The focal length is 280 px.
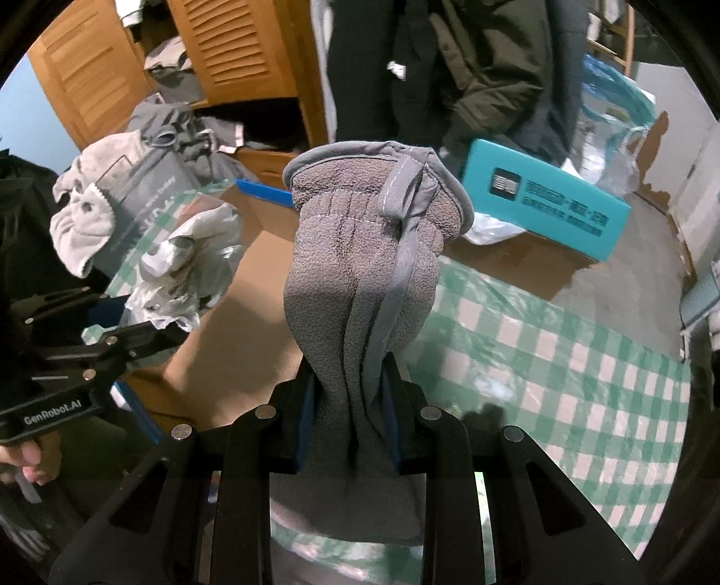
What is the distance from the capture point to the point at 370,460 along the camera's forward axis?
0.099 metres

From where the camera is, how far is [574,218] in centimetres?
36.1

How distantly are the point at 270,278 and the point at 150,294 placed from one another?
27.9cm

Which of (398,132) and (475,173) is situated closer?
(475,173)

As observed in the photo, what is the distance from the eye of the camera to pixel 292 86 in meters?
0.545

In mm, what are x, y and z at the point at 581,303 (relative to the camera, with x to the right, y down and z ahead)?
(735, 38, 646)

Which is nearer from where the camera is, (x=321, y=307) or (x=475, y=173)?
(x=321, y=307)

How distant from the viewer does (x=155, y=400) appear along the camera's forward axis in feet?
0.851

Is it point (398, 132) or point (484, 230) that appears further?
point (398, 132)

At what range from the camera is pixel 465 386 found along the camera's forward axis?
11.01 inches

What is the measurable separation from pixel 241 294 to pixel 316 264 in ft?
1.003

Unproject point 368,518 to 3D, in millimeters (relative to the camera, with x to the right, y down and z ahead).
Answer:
(9, 101, 93)

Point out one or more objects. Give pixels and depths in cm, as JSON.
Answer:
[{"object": "grey fleece glove", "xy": [364, 270], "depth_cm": 10.3}]

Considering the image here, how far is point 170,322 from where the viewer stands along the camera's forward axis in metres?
0.118

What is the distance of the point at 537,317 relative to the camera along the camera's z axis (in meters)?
0.292

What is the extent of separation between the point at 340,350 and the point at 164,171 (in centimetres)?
65.3

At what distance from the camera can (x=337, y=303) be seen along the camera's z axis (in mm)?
103
